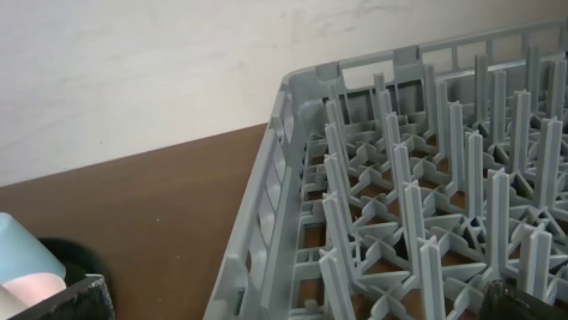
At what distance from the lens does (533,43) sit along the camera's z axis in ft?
1.423

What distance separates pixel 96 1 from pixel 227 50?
19.2cm

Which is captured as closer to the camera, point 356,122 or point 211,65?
point 356,122

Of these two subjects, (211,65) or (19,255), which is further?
(211,65)

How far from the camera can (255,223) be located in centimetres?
25.6

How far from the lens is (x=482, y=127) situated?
0.433 meters

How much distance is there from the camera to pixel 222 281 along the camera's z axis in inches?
8.02

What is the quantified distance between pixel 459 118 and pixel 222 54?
0.366m

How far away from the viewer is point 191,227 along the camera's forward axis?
17.26 inches

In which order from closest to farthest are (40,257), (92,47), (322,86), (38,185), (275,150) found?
(275,150) → (40,257) → (322,86) → (92,47) → (38,185)

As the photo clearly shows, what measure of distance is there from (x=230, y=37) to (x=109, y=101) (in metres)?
0.220

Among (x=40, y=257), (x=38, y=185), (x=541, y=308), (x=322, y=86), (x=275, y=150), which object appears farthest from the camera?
(x=38, y=185)

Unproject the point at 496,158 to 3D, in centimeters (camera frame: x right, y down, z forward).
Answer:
(21.9, -0.1, 39.2)

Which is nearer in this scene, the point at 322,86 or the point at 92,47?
the point at 322,86

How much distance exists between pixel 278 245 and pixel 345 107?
0.252 m

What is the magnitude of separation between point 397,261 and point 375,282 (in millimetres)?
26

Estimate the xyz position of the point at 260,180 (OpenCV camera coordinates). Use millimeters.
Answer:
(-17, 15, 283)

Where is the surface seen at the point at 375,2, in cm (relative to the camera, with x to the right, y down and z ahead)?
(13.1, -22.3, 54.4)

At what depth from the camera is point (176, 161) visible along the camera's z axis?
595 mm

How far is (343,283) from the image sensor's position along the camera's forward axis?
0.719ft

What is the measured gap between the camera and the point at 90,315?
8.7 cm

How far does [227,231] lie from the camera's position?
0.414 metres

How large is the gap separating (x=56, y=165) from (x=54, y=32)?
22.8 cm
